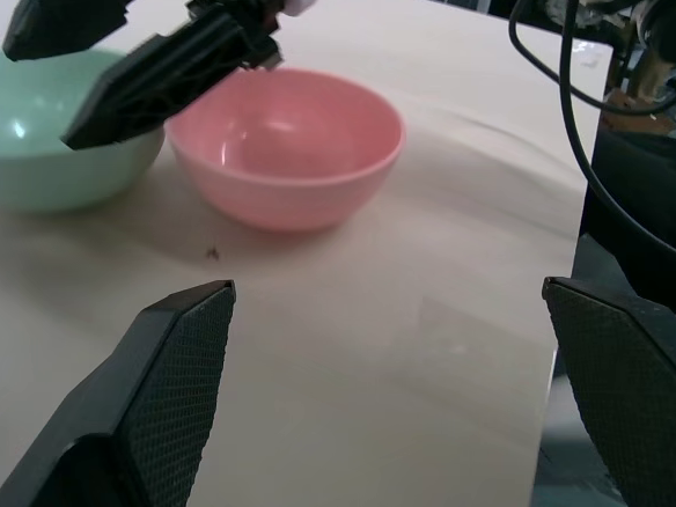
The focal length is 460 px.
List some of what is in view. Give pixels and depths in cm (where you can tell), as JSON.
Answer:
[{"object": "green bowl", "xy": [48, 126]}, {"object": "pink bowl", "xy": [285, 142], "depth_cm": 32.0}]

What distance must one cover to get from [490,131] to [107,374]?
393 mm

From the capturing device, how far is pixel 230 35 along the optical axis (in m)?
0.166

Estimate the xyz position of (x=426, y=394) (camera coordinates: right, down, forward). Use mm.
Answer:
(40, 64, 205)

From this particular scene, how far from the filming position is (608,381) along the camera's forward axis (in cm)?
7.7

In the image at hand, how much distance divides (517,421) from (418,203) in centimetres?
15.7

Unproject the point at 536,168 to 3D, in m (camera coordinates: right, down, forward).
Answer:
(0.159, -0.068, 0.361)

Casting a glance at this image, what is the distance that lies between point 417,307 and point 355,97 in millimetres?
158

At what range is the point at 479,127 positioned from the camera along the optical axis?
400 mm

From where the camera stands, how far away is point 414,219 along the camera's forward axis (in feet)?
0.970

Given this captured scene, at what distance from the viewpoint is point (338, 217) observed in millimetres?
270

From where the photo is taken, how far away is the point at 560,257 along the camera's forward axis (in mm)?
285

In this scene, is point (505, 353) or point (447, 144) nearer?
point (505, 353)

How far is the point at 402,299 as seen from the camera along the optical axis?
24.4cm

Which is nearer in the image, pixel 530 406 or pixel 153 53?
pixel 153 53

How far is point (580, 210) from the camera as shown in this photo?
32.7 cm

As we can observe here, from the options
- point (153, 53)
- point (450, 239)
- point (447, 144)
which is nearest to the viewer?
point (153, 53)

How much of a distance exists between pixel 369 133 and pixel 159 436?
27.4cm
